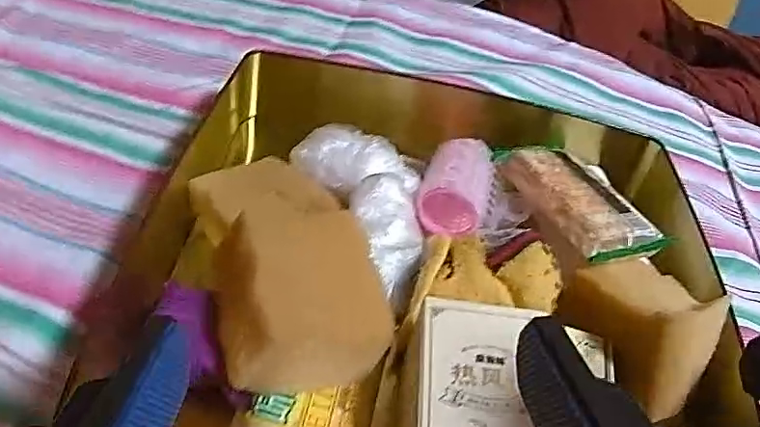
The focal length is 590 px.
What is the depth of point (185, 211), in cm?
28.8
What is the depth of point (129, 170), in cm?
33.1
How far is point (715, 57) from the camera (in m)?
0.65
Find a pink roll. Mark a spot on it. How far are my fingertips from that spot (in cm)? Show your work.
Where the fingertips would meet: pixel (350, 320), depth ≈ 13.1 cm
Pink roll: pixel (458, 180), depth ≈ 30.7 cm
Ahead = object depth - fingertip depth = 30.7 - 13.1 = 17.6 cm
Right of the fingertips ≈ 5.6 cm
Down from the fingertips ≈ -2.7 cm
Straight-line distance = sqrt(ahead^2 + right^2 + down^2) = sqrt(17.6^2 + 5.6^2 + (-2.7)^2) = 18.7 cm
